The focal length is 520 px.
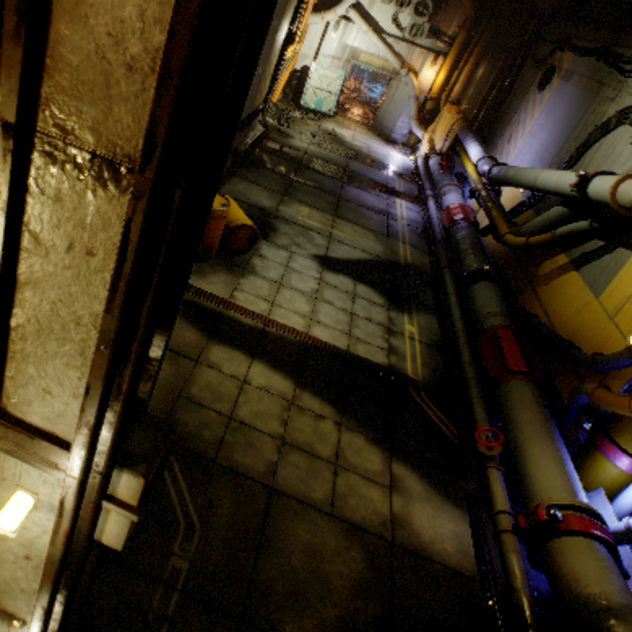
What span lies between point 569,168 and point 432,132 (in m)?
10.1

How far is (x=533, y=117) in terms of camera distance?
16.1 metres

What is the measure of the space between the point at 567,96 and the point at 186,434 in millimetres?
13515

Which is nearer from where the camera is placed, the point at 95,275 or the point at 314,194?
the point at 95,275

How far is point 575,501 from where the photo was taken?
719cm

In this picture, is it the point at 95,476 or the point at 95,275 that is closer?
the point at 95,275

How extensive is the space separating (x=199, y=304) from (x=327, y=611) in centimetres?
475

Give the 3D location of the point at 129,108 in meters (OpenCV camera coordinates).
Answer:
(-0.57, -0.64, 1.46)

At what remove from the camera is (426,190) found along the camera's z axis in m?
18.2

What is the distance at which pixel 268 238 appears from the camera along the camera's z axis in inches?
455

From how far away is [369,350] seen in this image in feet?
31.6

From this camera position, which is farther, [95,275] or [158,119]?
[95,275]

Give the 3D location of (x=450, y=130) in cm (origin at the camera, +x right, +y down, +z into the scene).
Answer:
(507, -717, 2003)

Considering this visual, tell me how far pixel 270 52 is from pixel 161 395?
12.5 meters

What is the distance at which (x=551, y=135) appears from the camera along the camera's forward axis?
14.4 m

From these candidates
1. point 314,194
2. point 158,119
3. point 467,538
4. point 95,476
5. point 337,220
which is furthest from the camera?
point 314,194

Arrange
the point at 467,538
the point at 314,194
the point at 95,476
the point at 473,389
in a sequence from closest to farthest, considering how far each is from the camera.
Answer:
the point at 95,476 → the point at 467,538 → the point at 473,389 → the point at 314,194

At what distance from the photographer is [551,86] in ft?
51.2

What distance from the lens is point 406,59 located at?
872 inches

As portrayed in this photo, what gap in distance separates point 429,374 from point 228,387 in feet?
12.9

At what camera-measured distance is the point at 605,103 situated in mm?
12252

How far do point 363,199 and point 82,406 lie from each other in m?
14.7

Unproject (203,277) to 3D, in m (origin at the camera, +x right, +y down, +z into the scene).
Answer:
(-2.08, -0.74, 9.35)
